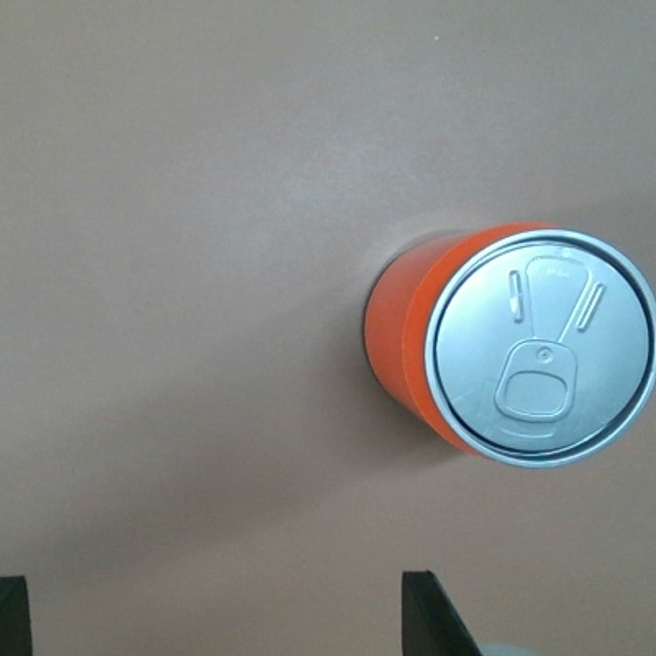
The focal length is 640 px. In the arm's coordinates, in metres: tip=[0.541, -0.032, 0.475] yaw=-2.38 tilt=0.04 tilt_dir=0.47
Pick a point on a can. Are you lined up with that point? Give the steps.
Can: at (514, 333)
Going straight down, the gripper lands at: (259, 361)
Offset right in the picture ≈ 0.179 m
Offset up in the picture ≈ 0.041 m
Picture right, in the arm's axes = (cos(yaw), sin(yaw)) = (cos(-2.38), sin(-2.38)) = (-0.724, -0.690)
Picture up, in the arm's axes = (-sin(yaw), cos(yaw)) = (0.690, -0.724)
Move = offset right × picture right + offset up × picture up = 0.179 × (-0.724, -0.690) + 0.041 × (0.690, -0.724) = (-0.101, -0.153) m
Goal = tip + move = (0.541, -0.032) + (-0.101, -0.153) = (0.440, -0.185) m
Length of the move = √((-0.101)² + (-0.153)²) = 0.183 m
Lined up (within 0.02 m)? 0.183 ≥ 0.02, so no
